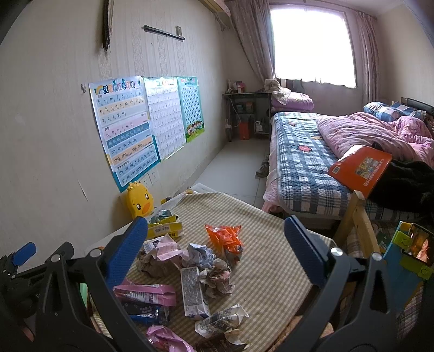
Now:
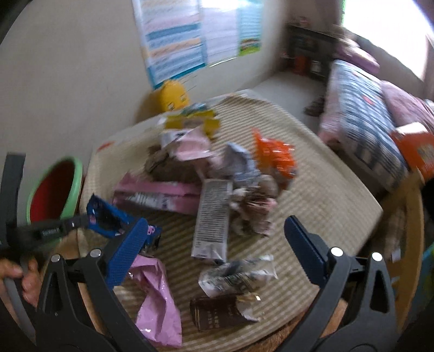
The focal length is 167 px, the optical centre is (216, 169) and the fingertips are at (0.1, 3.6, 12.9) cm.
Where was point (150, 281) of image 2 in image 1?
[166, 336]
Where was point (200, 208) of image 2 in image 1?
[182, 288]
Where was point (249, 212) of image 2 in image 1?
[214, 282]
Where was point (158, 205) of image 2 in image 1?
[146, 300]
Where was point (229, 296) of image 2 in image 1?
[219, 334]
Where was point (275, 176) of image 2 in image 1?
[227, 255]
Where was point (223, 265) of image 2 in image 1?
[208, 317]
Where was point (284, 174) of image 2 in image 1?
[233, 252]
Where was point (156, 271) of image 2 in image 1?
[166, 332]
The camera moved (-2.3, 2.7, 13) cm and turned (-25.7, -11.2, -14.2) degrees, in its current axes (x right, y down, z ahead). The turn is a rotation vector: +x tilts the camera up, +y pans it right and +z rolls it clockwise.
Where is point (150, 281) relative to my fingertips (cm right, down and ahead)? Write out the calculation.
Same point in image 1: (166, 336)
Lens distortion: too large to triangulate
Depth ≈ 17.2 cm
Right of the camera ≈ -8.6 cm
Down from the camera ≈ 14.8 cm
Offset = (right, down, depth) − fingertips = (-8.6, 14.8, 17.2) − (0.1, 3.6, 12.9) = (-8.7, 11.2, 4.3) cm
Between the fingers? no
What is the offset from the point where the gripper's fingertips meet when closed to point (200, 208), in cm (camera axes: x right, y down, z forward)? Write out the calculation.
Same point in image 1: (182, 288)
Lens distortion: too large to triangulate
Depth ≈ 20.8 cm
Right of the camera = (x − centre x) × depth ÷ focal length = (200 − 216) × 20.8 ÷ 167 = -2.0 cm
Down from the camera = (y − centre y) × depth ÷ focal length = (208 − 169) × 20.8 ÷ 167 = 4.9 cm
Offset = (right, down, depth) − fingertips = (-2.0, 4.9, 20.8) − (0.1, 3.6, 12.9) = (-2.1, 1.3, 7.9) cm
Between the fingers? no
